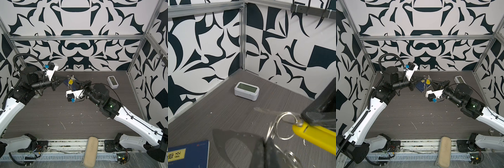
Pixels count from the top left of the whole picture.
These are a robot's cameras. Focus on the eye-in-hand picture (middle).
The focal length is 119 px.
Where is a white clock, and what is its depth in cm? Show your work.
Position in the image: (246, 91)
Endpoints: (234, 87), (258, 94)
Apparent span = √((258 − 234)² + (94 − 87)²) = 25 px
True span ≈ 14.5 cm
Distance = focal length × true span / apparent span = 119 × 14.5 / 25 = 69.0 cm
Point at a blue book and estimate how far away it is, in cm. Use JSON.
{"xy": [177, 164], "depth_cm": 40.4}
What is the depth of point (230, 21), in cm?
72.0
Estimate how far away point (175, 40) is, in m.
0.481
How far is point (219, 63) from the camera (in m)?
0.752
